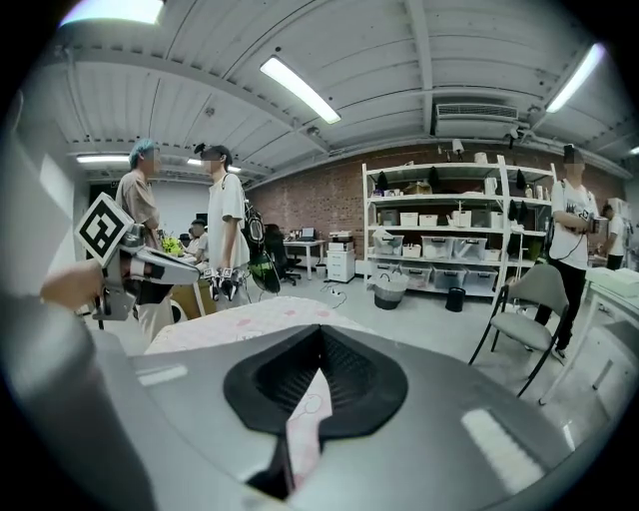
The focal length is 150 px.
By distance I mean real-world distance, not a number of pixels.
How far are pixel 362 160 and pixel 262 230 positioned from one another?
267.0 cm

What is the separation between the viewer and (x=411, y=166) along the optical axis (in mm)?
1735

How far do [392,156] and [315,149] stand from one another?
176.1cm

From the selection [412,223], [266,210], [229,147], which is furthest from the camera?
[266,210]

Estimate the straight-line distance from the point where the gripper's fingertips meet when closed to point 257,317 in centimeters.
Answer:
43.2

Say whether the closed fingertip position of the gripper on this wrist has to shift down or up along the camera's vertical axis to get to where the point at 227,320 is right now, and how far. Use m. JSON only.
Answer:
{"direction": "down", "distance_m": 0.174}

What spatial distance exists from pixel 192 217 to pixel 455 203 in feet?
20.98

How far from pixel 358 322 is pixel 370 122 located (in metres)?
3.16

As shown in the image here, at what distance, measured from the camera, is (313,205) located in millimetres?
3499

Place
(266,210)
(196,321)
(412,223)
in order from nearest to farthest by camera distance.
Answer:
(196,321) < (412,223) < (266,210)

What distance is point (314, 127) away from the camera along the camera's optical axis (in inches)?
72.58

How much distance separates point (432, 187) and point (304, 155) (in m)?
3.00

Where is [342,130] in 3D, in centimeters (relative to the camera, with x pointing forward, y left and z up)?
(239.4, -40.5, 232.4)

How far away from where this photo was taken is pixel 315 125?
2230mm

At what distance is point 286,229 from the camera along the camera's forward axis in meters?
4.08

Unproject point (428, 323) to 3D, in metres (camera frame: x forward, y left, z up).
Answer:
(1.352, -1.174, -0.790)

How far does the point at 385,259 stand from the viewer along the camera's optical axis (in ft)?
7.37

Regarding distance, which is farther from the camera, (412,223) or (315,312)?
(412,223)

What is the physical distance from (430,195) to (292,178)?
3287 mm

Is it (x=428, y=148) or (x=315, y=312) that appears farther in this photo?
(x=428, y=148)

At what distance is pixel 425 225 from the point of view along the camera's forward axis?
70.18 inches

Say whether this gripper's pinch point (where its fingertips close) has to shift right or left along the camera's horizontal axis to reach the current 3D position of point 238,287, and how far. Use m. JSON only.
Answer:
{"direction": "left", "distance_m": 0.489}

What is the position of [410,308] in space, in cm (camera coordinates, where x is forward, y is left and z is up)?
(169.6, -114.2, -73.1)

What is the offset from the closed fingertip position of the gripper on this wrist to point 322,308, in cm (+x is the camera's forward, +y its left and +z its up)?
(39.7, -1.2, -14.5)

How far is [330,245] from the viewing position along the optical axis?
109.87 inches

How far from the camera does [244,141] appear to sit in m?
2.47
